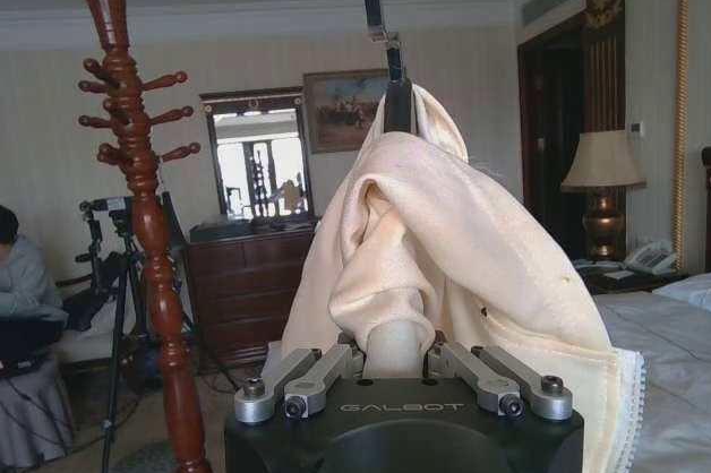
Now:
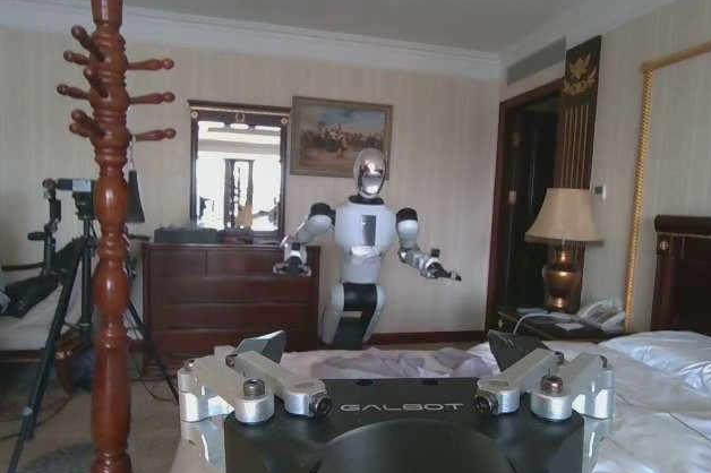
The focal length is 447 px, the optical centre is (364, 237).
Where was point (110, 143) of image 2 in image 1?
[139, 169]
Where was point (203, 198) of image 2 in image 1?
[229, 188]
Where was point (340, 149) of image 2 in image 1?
[357, 121]
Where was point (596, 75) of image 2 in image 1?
[622, 2]
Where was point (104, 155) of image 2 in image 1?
[136, 182]
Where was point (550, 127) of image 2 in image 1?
[575, 65]
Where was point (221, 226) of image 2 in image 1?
[251, 214]
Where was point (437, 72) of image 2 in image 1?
[447, 25]
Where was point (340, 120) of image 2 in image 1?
[353, 91]
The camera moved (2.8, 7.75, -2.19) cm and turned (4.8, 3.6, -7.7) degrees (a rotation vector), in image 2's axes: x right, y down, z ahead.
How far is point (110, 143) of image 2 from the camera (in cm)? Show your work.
Same point in image 1: (139, 169)
Lens distortion: small
Corrected for the turn = (139, 169) rotated by (-4.8, -3.6, 7.7) degrees = (115, 173)
Parallax in y = 173 − 143 = 30 px
Pixels from centre = 173 − 237 = -64 px
Depth = (focal length × move down − pixels from centre × move ahead) ÷ parallax = (447 × 7.75 − (-64) × (-2.19)) ÷ 30 = (3464.25 − 140.16) ÷ 30 = 3324.09 ÷ 30 = 110.8 cm
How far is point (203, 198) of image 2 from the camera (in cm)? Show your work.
Same point in image 1: (229, 188)
Lens distortion: small
Corrected for the turn = (229, 188) rotated by (-4.8, -3.6, 7.7) degrees = (204, 205)
Parallax in y = 205 − 198 = 7 px, too small to triangulate
Depth ≈ 336.6 cm
